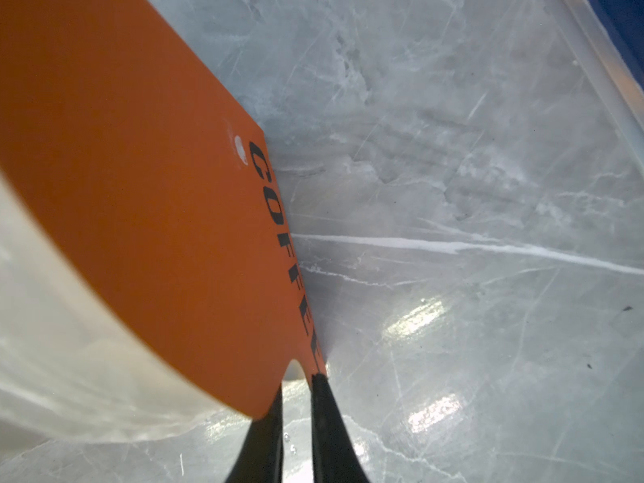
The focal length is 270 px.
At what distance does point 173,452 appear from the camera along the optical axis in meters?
0.154

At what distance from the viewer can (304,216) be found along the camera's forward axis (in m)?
0.146

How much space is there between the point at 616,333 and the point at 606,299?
0.016m

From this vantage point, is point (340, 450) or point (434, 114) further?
point (434, 114)

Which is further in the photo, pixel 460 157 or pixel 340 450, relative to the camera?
pixel 460 157

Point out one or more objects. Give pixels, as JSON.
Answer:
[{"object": "orange pack cover", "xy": [124, 200]}]

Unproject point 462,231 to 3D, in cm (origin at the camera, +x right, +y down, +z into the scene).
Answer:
(7.0, -0.5, 14.4)

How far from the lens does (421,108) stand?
5.61 inches

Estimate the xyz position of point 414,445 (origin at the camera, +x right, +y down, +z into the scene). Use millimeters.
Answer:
(48, 100, 149)

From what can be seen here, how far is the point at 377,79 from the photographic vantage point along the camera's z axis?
0.468 ft

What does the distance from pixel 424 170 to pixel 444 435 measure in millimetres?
129

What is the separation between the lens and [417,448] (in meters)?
0.149

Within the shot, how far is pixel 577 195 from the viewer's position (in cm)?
14.2

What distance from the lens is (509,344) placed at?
5.73 inches

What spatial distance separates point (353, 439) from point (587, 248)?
148 mm

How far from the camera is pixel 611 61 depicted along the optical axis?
5.48 inches

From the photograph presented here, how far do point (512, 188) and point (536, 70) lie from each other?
0.055 meters
